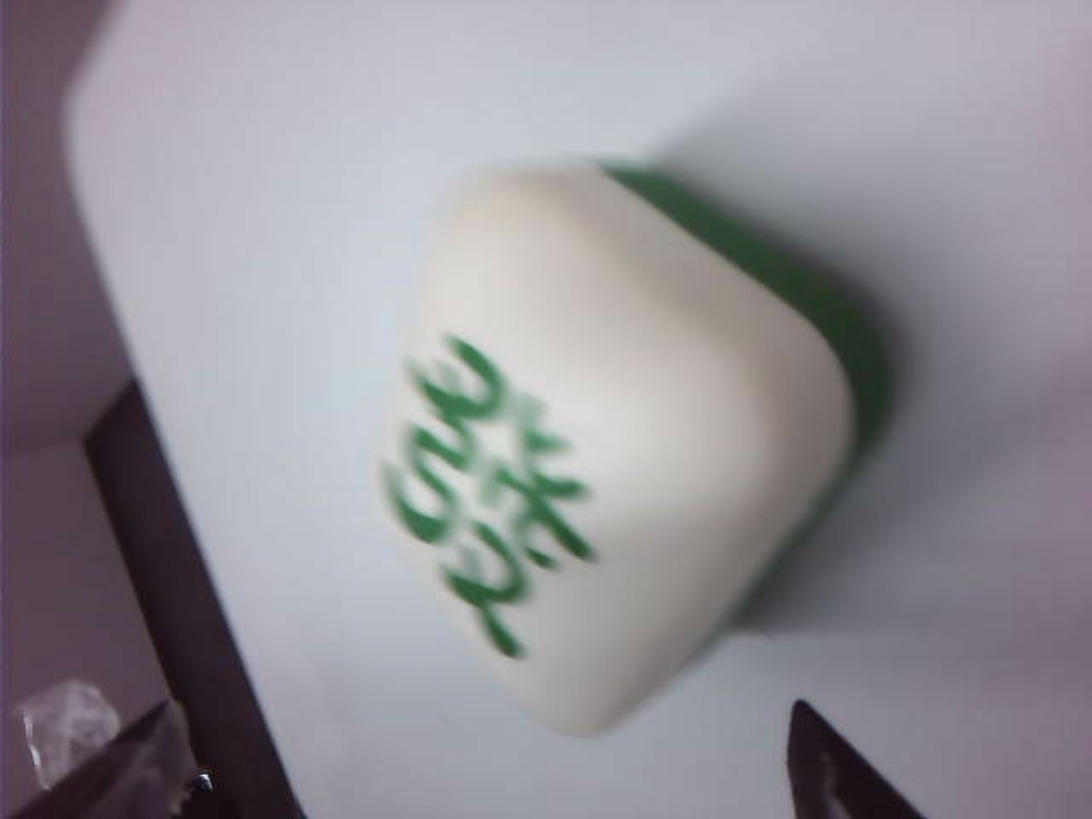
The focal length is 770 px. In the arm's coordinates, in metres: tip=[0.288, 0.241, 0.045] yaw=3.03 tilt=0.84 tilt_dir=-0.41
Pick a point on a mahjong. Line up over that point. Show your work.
Mahjong: at (615, 444)
Where the gripper would land: (711, 579)
Error right in the image ≈ -0.012 m
Error up in the image ≈ 0.023 m
Image right, in the arm's axes = (cos(yaw), sin(yaw)) = (cos(3.03), sin(3.03)) = (-0.994, 0.111)
Image up, in the arm's axes = (-sin(yaw), cos(yaw)) = (-0.111, -0.994)
Move = error right · image right + error up · image up = -0.012 · (-0.994, 0.111) + 0.023 · (-0.111, -0.994) = (0.009, -0.024) m
Target = tip + move = (0.288, 0.241) + (0.009, -0.024) = (0.297, 0.217) m
Length of the move = √(0.009² + (-0.024)²) = 0.026 m
Lined up before moving (within 0.02 m)? 0.026 ≥ 0.02, so no
